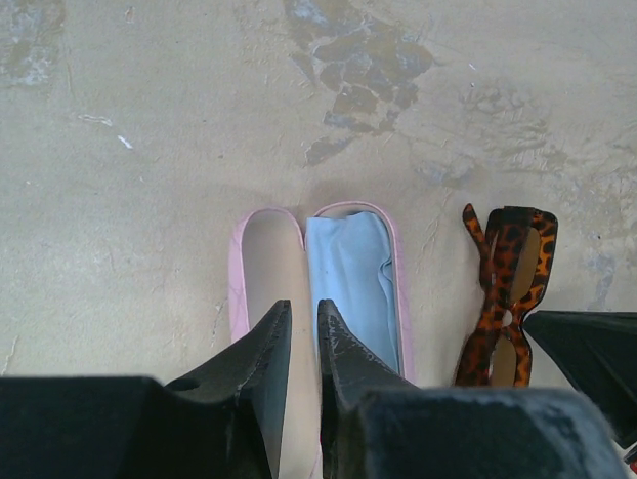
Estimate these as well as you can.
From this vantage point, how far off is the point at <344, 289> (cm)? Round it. 24 centimetres
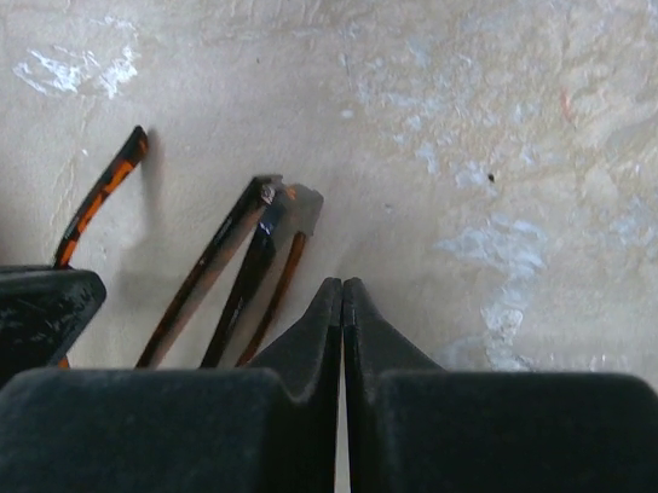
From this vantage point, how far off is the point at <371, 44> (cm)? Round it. 14 centimetres
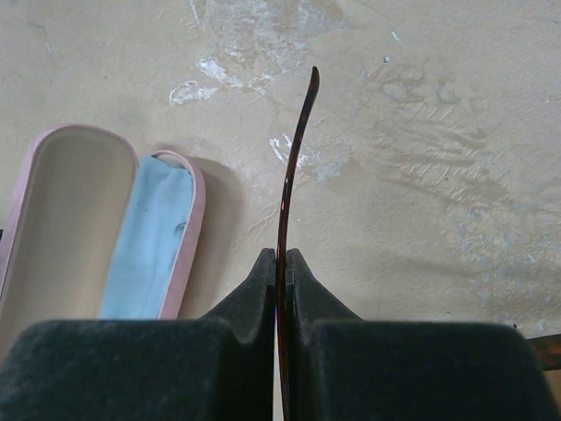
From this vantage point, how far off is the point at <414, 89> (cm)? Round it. 19 centimetres
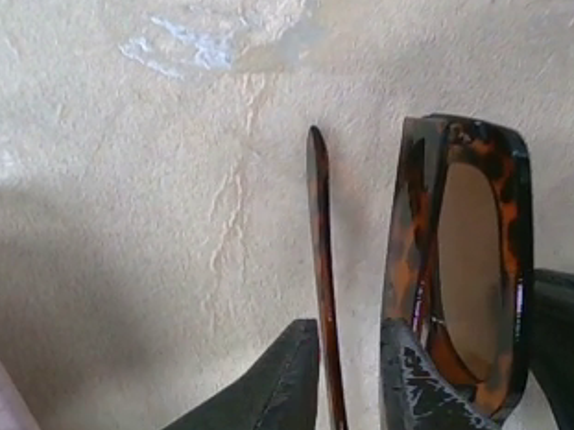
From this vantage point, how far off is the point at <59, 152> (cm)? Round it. 17 centimetres
